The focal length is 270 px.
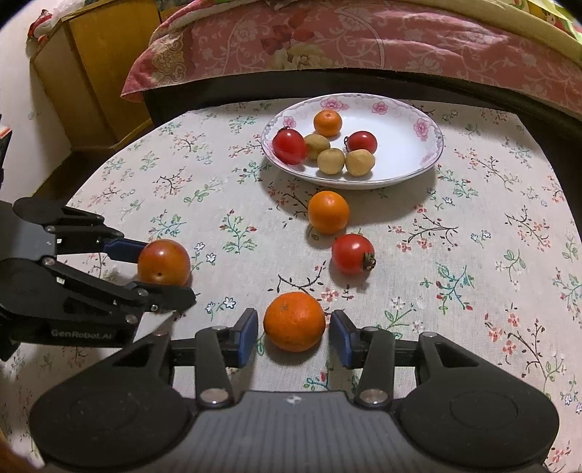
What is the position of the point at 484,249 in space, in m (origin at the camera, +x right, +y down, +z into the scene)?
(0.153, -0.003, 0.182)

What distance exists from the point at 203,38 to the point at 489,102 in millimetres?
441

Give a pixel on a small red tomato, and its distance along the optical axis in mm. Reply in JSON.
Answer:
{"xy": [352, 253], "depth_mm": 175}

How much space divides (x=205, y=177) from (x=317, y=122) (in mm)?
138

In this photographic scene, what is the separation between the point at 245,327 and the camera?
113 millimetres

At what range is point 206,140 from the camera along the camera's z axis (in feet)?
1.102

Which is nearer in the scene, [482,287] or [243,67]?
[482,287]

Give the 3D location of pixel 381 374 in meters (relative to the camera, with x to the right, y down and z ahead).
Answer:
(0.023, 0.033, 0.066)

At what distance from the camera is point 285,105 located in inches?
13.88

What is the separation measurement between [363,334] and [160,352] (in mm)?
74

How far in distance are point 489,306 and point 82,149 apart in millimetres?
1302

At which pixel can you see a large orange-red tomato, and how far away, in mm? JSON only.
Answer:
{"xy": [164, 262], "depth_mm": 174}

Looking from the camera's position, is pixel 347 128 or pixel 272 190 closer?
pixel 272 190

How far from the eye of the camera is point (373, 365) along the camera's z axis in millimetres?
71

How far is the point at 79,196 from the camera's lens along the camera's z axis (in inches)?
12.44

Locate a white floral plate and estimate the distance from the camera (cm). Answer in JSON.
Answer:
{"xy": [407, 120], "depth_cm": 26.1}

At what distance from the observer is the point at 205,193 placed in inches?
10.49

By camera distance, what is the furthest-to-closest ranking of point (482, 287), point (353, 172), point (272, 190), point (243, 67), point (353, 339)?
point (243, 67)
point (272, 190)
point (353, 172)
point (482, 287)
point (353, 339)

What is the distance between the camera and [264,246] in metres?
0.216

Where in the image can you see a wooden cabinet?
(91,73)

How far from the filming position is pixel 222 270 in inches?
8.18
